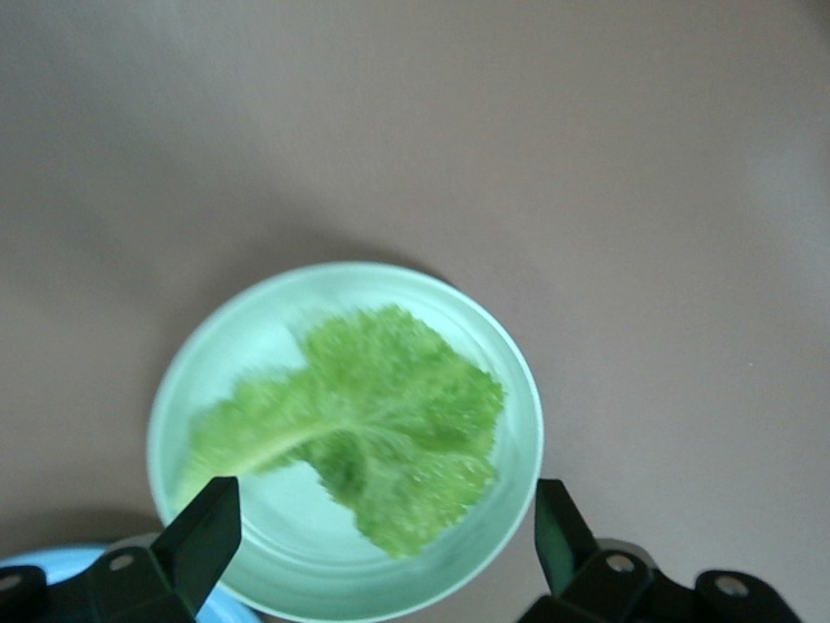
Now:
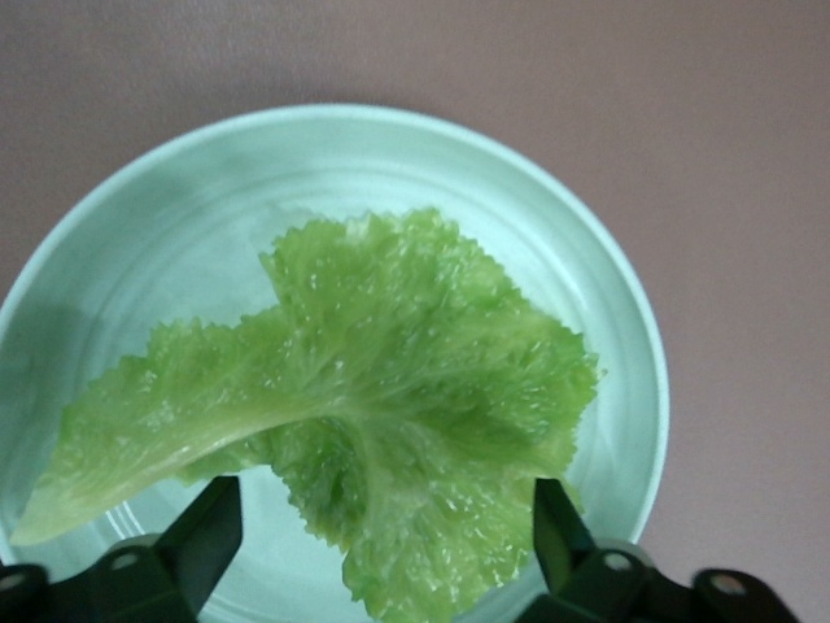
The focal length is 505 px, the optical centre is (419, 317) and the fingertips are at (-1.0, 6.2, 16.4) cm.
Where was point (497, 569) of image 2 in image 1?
[447, 516]
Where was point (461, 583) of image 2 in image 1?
[425, 526]
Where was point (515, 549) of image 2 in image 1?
[458, 504]
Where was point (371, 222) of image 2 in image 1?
[360, 316]
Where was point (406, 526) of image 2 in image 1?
[390, 491]
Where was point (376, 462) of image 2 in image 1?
[370, 455]
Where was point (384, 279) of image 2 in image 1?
[370, 348]
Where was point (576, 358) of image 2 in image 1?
[487, 387]
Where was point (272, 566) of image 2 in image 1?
[310, 524]
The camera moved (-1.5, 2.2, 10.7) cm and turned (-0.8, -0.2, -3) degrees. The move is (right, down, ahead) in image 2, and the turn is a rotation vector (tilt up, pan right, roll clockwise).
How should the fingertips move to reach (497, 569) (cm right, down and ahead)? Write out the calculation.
Same point in image 1: (447, 516)
Lens distortion: small
Without the rotation = (447, 516) rotated by (0.8, 0.2, 3) degrees = (438, 509)
Parallax in y = 509 - 569 = -60 px
Pixels from centre = 509 - 317 = 192 px
Depth = (focal length * move down - pixels from centre * move ahead) / parallax = (505 * 2.2 - 192 * 10.7) / (-60) = (1111 - 2054.4) / (-60) = -943.4 / (-60) = 15.7 cm
Right of the camera = (x - centre x) * depth / focal length = (497 - 419) * 15.7 / 505 = 2.4 cm
Down from the camera = (y - centre y) * depth / focal length = (569 - 317) * 15.7 / 505 = 7.8 cm
From the fingertips = (right, down, depth) - fingertips = (2.4, 7.8, 15.7) - (-1.0, 6.2, 16.4) = (3.4, 1.6, -0.7) cm
Is that point where the fingertips would close? maybe
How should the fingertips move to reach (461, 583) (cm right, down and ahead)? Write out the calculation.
Same point in image 1: (425, 526)
Lens distortion: small
Without the rotation = (425, 526) rotated by (0.8, 0.2, 3) degrees = (416, 518)
Parallax in y = 518 - 583 = -65 px
Pixels from centre = 518 - 317 = 201 px
Depth = (focal length * move down - pixels from centre * move ahead) / parallax = (505 * 2.2 - 201 * 10.7) / (-65) = (1111 - 2150.7) / (-65) = -1039.7 / (-65) = 16.0 cm
Right of the camera = (x - centre x) * depth / focal length = (461 - 419) * 16.0 / 505 = 1.3 cm
Down from the camera = (y - centre y) * depth / focal length = (583 - 317) * 16.0 / 505 = 8.4 cm
From the fingertips = (right, down, depth) - fingertips = (1.3, 8.4, 16.0) - (-1.0, 6.2, 16.4) = (2.3, 2.2, -0.4) cm
Is that point where the fingertips would close? no
